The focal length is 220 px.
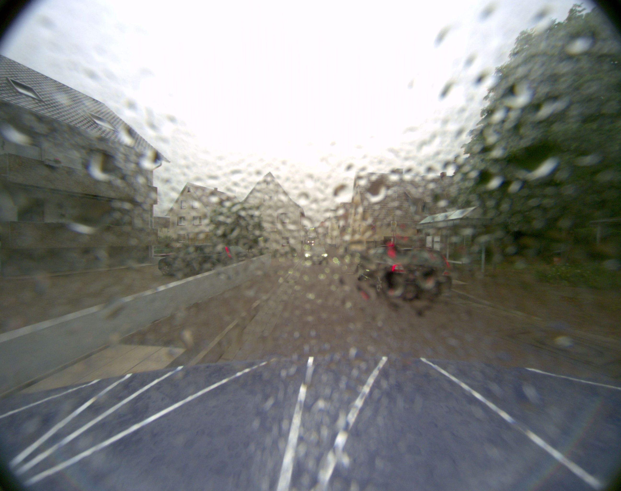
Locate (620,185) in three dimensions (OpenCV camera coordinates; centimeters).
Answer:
(873, -176, 615)

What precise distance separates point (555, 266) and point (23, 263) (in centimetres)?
2379

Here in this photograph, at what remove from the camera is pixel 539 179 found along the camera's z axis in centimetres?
654

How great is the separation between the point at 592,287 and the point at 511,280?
7.56ft

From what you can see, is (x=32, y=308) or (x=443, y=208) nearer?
(x=32, y=308)

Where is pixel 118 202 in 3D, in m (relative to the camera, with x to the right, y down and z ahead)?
(-11.22, -2.65, 12.68)

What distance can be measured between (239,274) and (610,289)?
461 inches

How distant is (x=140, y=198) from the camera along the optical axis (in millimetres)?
13561

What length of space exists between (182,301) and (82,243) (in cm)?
1144

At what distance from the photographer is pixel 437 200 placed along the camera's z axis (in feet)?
84.0

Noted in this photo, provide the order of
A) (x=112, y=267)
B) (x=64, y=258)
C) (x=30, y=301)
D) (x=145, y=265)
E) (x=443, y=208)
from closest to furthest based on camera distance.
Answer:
(x=30, y=301), (x=64, y=258), (x=112, y=267), (x=145, y=265), (x=443, y=208)

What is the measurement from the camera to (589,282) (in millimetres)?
6815

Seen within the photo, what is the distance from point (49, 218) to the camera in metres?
11.1

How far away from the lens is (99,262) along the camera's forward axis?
42.8ft

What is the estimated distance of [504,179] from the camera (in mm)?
7491

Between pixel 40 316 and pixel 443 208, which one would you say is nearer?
pixel 40 316

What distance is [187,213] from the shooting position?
34391mm

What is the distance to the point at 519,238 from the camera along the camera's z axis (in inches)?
751

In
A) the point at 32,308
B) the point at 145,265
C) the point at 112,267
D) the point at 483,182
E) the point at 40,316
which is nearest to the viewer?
the point at 40,316

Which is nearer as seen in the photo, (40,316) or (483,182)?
(40,316)

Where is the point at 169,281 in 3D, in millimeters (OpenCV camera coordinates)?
(-6153, 1445, 9450)

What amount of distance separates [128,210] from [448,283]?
60.0 feet

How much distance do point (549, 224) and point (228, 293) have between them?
20.7m
